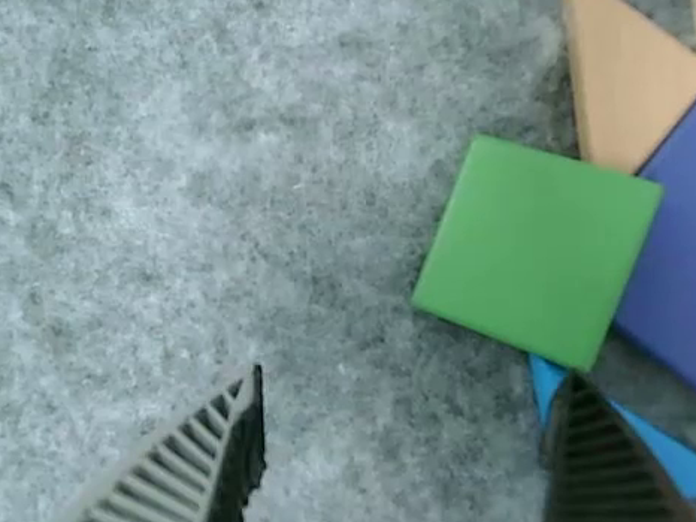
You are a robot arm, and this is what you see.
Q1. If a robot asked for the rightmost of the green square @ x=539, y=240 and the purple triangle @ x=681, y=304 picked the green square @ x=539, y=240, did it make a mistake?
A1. yes

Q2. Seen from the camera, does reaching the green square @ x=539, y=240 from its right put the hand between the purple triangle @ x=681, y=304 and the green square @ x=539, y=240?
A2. yes

